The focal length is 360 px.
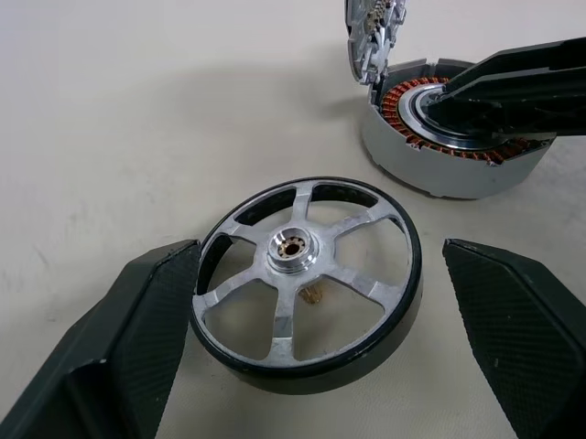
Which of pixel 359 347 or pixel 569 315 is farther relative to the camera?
pixel 359 347

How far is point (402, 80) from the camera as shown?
0.211m

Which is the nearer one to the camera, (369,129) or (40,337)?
(40,337)

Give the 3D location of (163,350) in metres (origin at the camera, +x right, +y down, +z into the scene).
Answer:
(-0.027, 0.027, 0.074)

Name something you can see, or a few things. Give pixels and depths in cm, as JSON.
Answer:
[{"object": "spoked rotor", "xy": [307, 283], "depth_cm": 11.9}]

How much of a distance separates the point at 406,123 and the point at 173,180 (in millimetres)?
124

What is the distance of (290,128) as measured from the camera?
0.698 feet

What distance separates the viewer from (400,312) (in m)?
0.106

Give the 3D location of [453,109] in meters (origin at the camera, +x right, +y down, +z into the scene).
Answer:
(0.079, -0.055, 0.175)

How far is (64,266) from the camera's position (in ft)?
0.511

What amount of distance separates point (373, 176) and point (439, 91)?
0.205 ft

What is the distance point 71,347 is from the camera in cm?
5.8

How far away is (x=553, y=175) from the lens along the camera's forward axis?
0.617ft

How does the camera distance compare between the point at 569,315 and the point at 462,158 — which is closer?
the point at 569,315

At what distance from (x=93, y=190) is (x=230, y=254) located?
8.7 centimetres

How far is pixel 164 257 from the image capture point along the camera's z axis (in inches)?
3.16

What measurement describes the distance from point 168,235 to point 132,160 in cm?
6.1

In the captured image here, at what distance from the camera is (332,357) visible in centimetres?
10.1
